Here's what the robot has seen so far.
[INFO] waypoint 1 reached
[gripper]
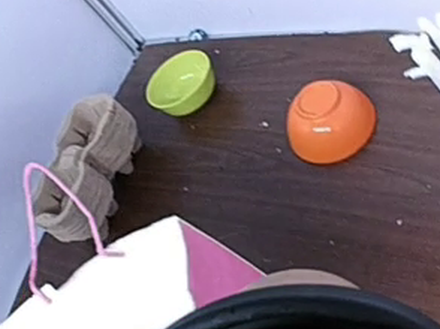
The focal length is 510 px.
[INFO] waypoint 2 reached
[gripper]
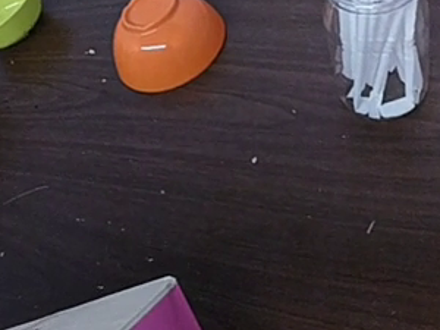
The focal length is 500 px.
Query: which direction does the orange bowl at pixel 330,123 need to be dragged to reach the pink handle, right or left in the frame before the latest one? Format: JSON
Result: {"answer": "left"}
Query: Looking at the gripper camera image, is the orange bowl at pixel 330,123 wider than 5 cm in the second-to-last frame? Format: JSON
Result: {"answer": true}
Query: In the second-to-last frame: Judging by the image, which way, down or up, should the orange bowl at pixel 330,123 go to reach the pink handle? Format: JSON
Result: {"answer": "down"}
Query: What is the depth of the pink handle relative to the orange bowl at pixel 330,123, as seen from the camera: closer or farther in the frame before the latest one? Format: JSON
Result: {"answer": "closer"}
